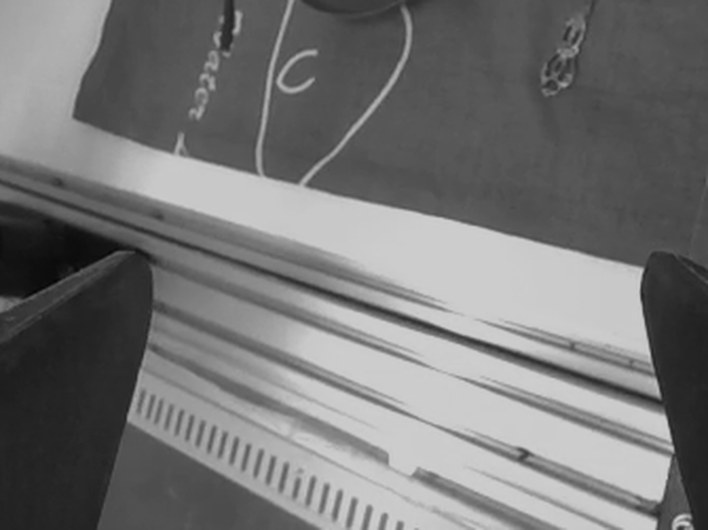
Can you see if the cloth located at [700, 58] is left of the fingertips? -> no
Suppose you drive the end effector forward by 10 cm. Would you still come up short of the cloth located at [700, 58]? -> yes
